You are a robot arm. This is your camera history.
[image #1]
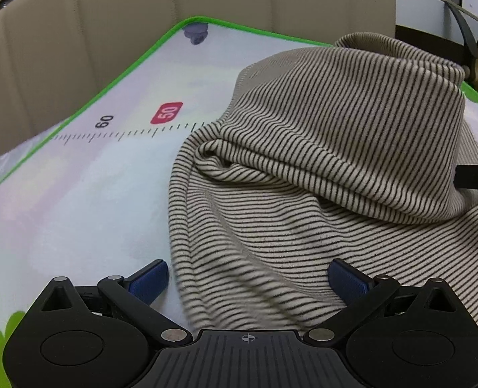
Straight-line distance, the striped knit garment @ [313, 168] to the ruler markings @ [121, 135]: 24.2 cm.
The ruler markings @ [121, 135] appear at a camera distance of 28.6 cm.
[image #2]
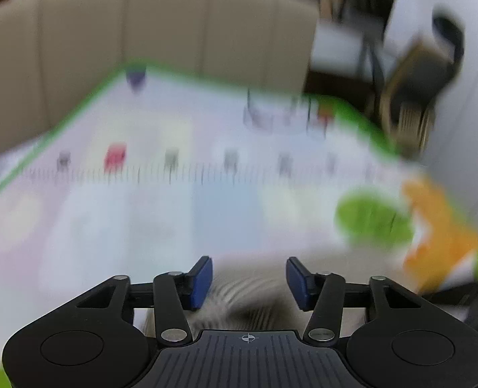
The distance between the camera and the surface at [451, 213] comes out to 35.8 cm.
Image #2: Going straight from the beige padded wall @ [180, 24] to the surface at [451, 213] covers 69.2 cm.
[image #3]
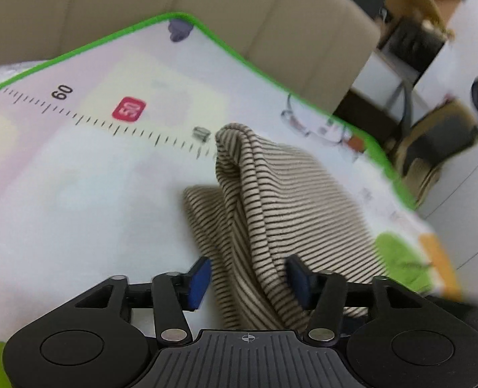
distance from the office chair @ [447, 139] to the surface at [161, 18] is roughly 117.3 cm
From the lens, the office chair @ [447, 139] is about 81.1 cm away.
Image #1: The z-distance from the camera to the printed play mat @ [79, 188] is 22.0 cm.
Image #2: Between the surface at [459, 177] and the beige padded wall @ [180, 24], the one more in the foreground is the beige padded wall @ [180, 24].
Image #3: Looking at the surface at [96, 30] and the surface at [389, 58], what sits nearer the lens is the surface at [96, 30].
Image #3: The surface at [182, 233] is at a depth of 20.3 cm.
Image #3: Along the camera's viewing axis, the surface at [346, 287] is 8.3 cm out.
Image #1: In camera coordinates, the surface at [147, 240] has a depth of 17.0 cm.
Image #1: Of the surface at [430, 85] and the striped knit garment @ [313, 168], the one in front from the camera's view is the surface at [430, 85].
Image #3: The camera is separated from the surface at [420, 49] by 97.7 cm.
